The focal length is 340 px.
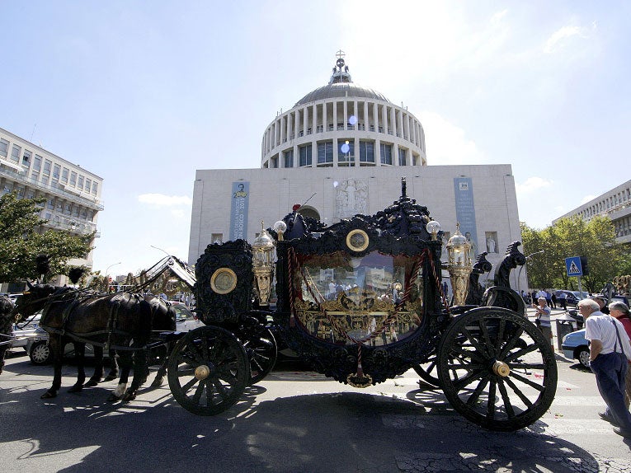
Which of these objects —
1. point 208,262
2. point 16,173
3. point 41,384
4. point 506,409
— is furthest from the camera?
point 16,173

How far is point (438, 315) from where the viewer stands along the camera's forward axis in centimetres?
457

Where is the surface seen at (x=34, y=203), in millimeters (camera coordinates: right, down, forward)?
(-12984, -1543, 15849)

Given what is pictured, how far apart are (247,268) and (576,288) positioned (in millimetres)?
50994

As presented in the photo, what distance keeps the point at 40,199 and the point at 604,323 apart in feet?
68.4

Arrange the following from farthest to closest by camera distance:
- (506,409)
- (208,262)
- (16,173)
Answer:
(16,173)
(208,262)
(506,409)

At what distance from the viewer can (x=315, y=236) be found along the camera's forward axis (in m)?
4.88

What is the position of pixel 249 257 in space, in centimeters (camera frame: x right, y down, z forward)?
(-98, 31, 509)

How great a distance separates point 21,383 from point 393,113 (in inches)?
1988

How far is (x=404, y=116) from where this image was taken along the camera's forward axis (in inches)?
1982

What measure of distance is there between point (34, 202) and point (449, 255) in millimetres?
18527

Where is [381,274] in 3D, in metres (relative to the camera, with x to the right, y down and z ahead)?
(0.98, 0.57, 5.09)

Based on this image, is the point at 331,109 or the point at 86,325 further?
the point at 331,109

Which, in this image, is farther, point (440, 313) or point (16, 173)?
point (16, 173)

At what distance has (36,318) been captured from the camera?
33.6 ft

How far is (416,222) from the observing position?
4.82m

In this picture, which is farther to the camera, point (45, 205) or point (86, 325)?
point (45, 205)

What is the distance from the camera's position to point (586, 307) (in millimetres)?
4498

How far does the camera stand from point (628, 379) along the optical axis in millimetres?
4735

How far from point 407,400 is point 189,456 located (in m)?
3.31

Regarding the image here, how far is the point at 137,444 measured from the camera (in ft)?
12.2

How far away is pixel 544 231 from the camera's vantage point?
39.2 meters

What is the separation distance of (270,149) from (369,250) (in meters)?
50.3
